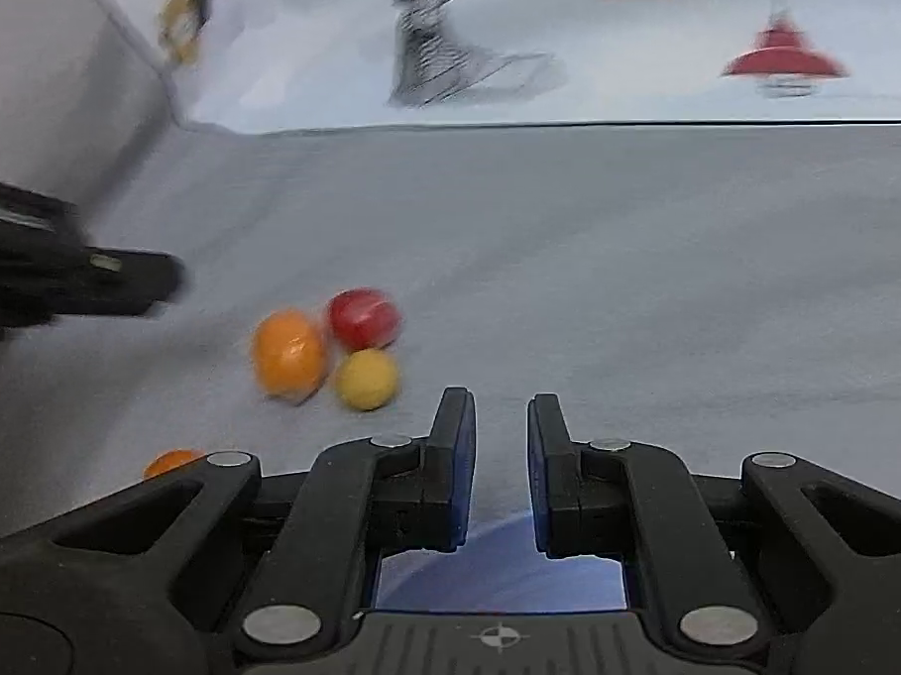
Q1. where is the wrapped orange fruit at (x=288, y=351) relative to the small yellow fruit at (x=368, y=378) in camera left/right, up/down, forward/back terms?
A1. Left 3.7 centimeters, up 1.0 centimeters, forward 0.5 centimeters

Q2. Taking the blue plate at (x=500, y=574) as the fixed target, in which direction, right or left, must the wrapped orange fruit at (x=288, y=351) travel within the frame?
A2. Right

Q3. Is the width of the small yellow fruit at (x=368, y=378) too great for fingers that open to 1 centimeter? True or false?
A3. True

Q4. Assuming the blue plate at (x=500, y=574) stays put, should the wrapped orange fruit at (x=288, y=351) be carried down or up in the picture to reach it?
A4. Down

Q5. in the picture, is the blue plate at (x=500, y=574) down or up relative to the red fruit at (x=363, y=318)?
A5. Down

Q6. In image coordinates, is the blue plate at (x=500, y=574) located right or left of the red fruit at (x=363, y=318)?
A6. Right

